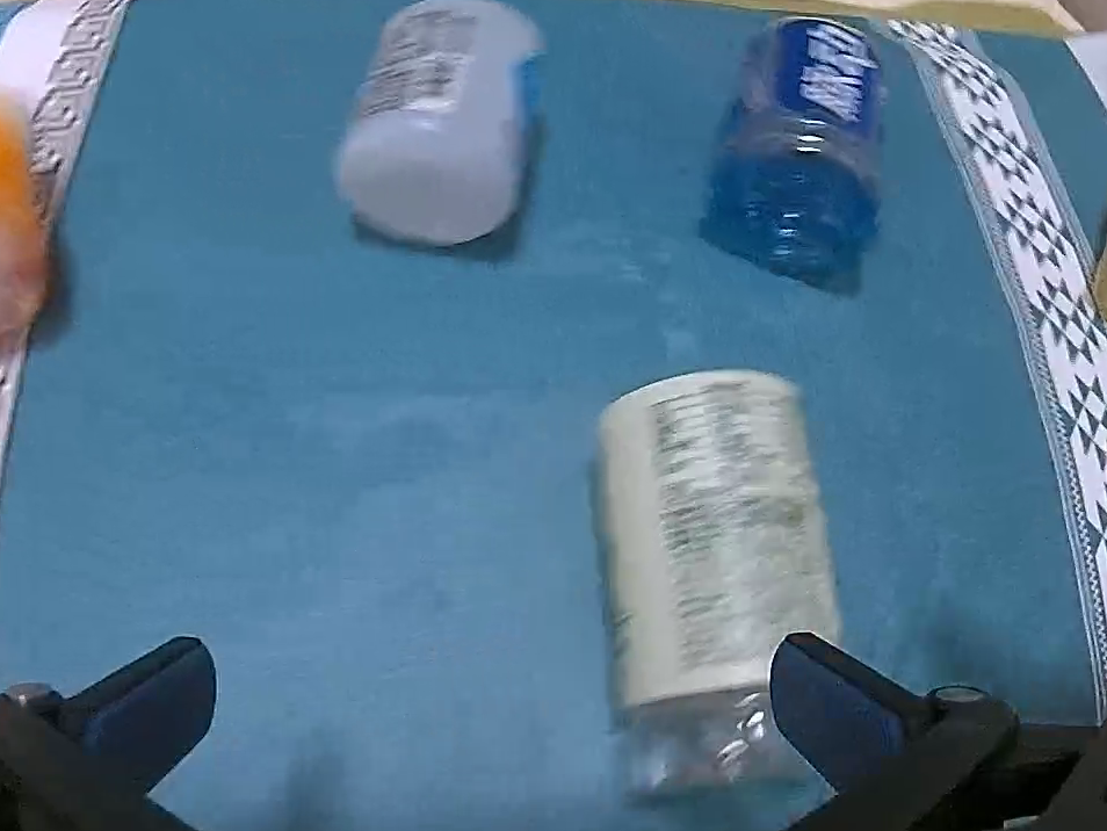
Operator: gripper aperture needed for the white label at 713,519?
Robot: ~57 mm
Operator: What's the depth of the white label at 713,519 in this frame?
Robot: ~206 mm
